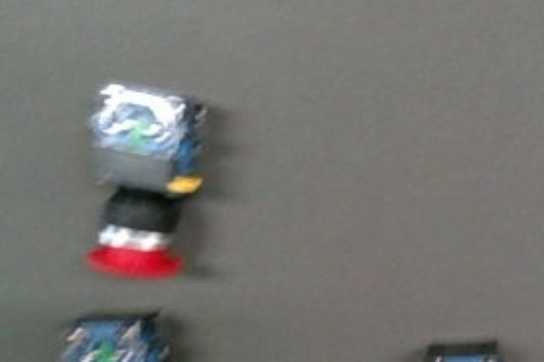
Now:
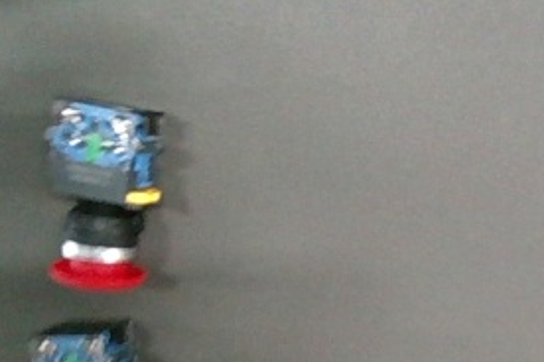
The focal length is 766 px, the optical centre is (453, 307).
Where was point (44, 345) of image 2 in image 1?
[76, 333]
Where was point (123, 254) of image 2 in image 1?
[160, 241]
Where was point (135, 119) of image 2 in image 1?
[181, 104]
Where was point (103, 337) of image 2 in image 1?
[138, 324]
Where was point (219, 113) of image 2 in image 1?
[260, 104]
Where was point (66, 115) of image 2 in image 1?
[108, 103]
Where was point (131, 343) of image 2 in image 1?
[162, 333]
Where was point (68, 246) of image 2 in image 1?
[105, 233]
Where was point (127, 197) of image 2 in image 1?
[168, 185]
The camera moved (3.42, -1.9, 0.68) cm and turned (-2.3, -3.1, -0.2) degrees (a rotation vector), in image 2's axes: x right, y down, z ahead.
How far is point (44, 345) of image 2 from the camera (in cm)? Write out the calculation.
Same point in image 1: (76, 333)
Lens distortion: small
Corrected for the turn = (76, 333) rotated by (2.3, 3.1, 0.2) degrees = (126, 301)
Disparity in x = 126 - 44 = 82 px
Pixels from centre = 126 - 453 = -327 px
Depth = (focal length * move right - pixels from centre * move ahead) / disparity = (766 * 3.42 - (-327) * 0.68) / 82 = (2619.72 - (-222.36)) / 82 = 2842.08 / 82 = 34.7 cm
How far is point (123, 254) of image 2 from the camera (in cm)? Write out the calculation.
Same point in image 1: (160, 241)
Lens distortion: small
Corrected for the turn = (160, 241) rotated by (2.3, 3.1, 0.2) degrees = (206, 210)
Disparity in x = 206 - 123 = 83 px
Pixels from centre = 206 - 453 = -247 px
Depth = (focal length * move right - pixels from centre * move ahead) / disparity = (766 * 3.42 - (-247) * 0.68) / 83 = (2619.72 - (-167.96)) / 83 = 2787.68 / 83 = 33.6 cm
